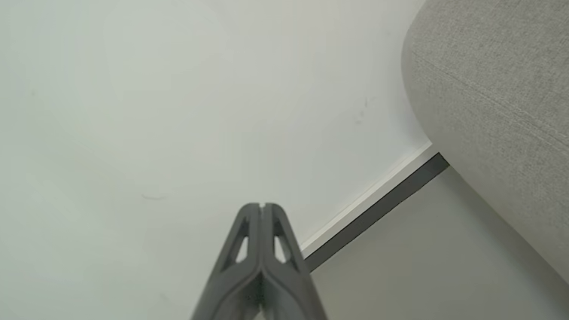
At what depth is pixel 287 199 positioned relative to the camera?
0.691 m

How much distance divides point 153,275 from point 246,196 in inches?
10.87

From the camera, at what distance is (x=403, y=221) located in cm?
70.2

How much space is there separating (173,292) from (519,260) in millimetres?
645

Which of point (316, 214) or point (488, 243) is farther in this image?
point (316, 214)

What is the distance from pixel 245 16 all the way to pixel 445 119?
313mm

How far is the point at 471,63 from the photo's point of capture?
0.313 meters

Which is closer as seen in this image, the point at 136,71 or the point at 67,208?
the point at 136,71

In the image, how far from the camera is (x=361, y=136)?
25.66 inches

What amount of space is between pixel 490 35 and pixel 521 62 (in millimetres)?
47

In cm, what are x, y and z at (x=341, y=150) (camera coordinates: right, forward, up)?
(9.8, 65.9, 1.6)

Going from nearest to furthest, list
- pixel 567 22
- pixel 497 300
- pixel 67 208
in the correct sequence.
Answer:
pixel 567 22, pixel 497 300, pixel 67 208

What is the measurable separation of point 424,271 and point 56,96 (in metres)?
0.640

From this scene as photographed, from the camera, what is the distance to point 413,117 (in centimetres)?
64.9

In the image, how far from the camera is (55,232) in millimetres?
650

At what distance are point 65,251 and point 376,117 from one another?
0.632 metres

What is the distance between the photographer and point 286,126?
0.620 metres

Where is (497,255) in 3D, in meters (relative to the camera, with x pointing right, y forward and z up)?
(0.310, 0.537, -0.140)

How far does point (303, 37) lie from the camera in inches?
21.82

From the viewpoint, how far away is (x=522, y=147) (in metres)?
0.258

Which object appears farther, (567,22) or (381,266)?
(381,266)

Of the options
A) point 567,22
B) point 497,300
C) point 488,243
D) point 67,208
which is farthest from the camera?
point 67,208

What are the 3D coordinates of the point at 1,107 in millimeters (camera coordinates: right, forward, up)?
(-428, 531, 81)
